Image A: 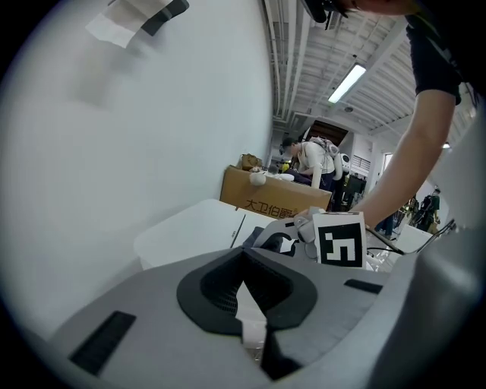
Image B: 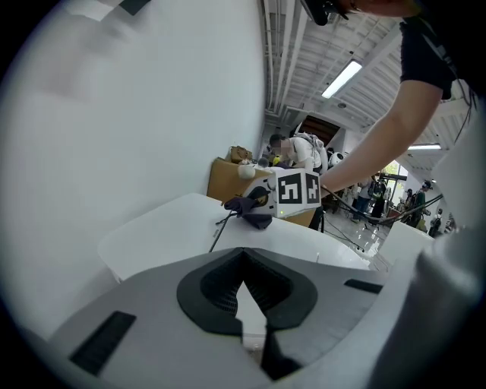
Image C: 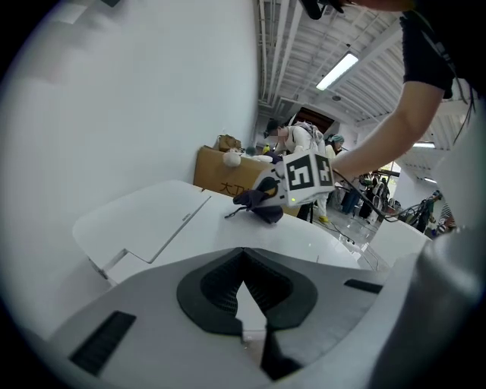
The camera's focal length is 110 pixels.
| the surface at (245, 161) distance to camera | 71.2 centimeters |
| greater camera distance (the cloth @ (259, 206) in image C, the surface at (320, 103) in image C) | the surface at (320, 103) in image C |
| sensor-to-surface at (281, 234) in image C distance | 29.4 centimeters |
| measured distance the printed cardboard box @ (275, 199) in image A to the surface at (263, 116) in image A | 175.9 centimeters |
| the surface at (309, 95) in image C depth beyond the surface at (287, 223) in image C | 215.8 centimeters |
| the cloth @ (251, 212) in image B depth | 29.7 centimeters |
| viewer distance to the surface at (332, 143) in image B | 354.7 centimeters |
